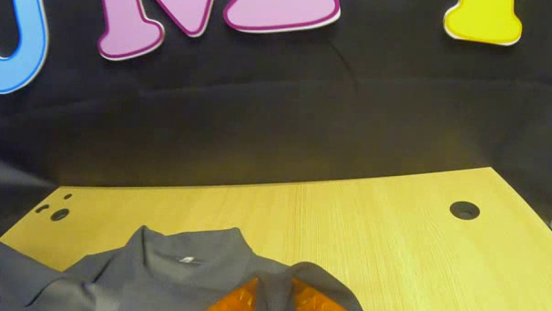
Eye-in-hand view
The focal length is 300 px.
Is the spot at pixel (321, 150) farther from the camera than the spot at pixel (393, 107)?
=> Yes
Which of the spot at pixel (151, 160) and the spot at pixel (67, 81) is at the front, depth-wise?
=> The spot at pixel (67, 81)
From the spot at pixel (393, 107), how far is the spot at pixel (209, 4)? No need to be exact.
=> 32 cm
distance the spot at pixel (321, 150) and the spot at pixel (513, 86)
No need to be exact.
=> 38 cm
